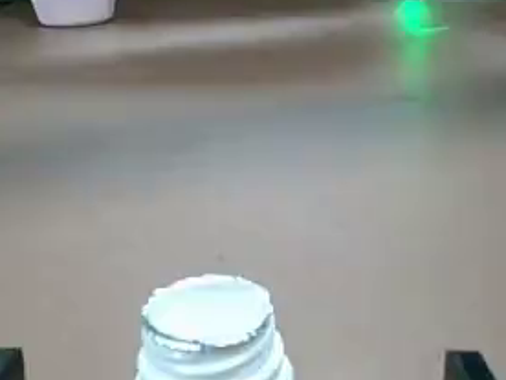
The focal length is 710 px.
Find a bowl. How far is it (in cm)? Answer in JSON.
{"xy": [83, 4], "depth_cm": 93.7}
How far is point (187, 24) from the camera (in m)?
0.908
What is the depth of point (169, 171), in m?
0.386
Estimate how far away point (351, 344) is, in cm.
22.5
